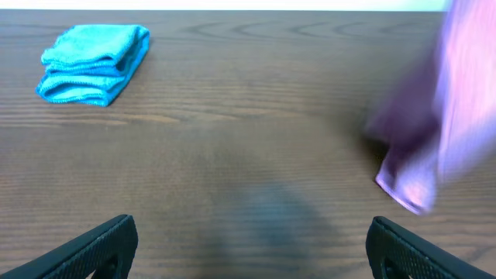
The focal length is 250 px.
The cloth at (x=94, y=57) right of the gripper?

no

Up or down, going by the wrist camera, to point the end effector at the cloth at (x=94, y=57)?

Go up.

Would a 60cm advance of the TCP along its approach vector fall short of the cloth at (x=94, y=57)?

no

